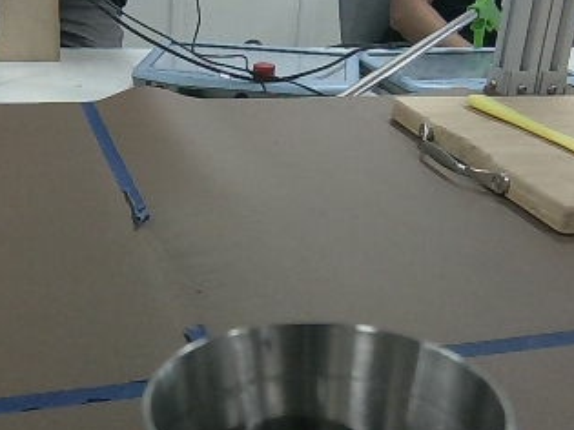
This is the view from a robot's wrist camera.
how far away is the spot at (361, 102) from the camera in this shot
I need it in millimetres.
It's roughly 735 millimetres from the lens.
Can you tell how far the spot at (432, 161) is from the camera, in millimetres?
Depth: 598 millimetres.
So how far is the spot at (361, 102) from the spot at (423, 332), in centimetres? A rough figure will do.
Estimated: 39 centimetres.
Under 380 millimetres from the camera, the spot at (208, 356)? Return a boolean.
true
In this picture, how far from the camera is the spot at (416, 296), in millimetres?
That's 409 millimetres.
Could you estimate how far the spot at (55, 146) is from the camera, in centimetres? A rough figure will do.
The spot at (55, 146) sits about 57 centimetres away.
